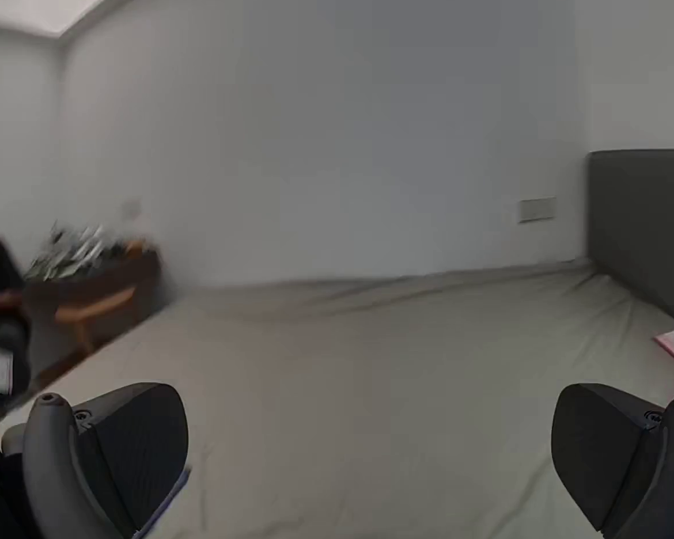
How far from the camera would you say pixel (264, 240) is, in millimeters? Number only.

1584

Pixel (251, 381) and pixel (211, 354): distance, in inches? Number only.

12.0

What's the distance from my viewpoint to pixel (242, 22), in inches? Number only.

49.4

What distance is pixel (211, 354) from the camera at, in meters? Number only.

1.145

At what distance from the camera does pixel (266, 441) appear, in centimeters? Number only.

66.9

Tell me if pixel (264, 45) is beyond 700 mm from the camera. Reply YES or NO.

YES

